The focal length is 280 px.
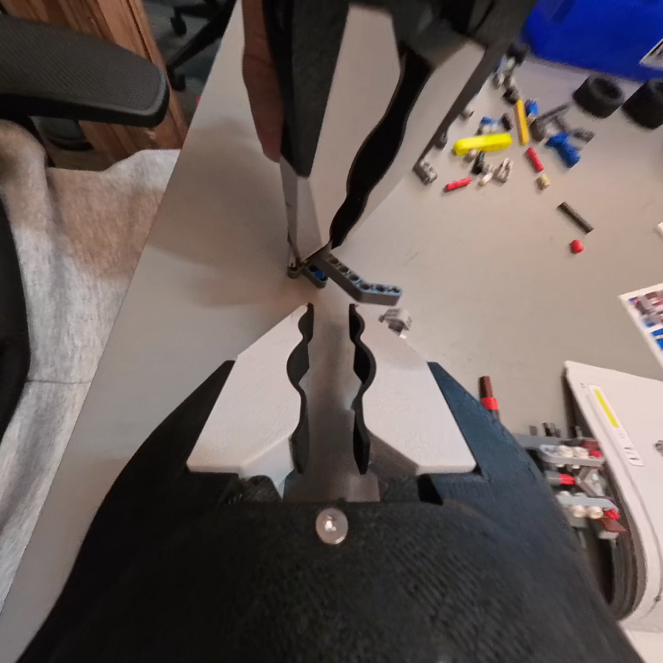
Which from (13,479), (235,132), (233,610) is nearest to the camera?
(233,610)

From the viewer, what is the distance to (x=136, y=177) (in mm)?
235

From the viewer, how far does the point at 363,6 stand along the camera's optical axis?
0.062 m

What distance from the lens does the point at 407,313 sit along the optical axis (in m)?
0.159

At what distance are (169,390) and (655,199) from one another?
16.55 inches

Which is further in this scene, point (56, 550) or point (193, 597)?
point (56, 550)

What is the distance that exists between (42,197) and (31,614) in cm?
24.8

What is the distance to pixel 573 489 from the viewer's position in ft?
0.472

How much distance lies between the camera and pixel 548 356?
7.15 inches

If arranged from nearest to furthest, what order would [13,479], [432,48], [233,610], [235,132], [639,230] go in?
[233,610] → [432,48] → [13,479] → [235,132] → [639,230]

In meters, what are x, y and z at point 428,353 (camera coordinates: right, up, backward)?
(0.059, -0.013, -0.169)

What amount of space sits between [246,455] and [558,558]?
63 mm

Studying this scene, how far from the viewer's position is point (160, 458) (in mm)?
64

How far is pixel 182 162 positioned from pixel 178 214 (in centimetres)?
4.2

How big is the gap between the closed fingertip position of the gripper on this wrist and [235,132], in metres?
0.153

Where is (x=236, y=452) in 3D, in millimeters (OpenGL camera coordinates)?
(-22, -28, -65)

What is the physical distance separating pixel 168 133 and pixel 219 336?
0.881 m

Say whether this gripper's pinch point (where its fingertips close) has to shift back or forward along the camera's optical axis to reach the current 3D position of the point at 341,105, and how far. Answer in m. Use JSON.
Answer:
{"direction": "back", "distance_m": 0.073}

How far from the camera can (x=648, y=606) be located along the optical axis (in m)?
0.127

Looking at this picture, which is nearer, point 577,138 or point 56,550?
point 56,550

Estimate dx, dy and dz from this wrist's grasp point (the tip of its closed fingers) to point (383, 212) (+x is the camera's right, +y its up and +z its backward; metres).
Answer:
(0.037, 0.071, -0.046)

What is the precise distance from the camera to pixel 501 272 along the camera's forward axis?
199mm

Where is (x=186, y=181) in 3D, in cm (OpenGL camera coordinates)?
(-9.4, 9.7, -18.0)

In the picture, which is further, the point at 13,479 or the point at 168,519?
the point at 13,479

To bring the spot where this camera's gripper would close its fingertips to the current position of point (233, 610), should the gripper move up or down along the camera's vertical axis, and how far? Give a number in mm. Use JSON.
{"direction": "down", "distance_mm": 55}

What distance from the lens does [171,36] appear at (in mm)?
1285

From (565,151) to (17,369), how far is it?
1.409 ft
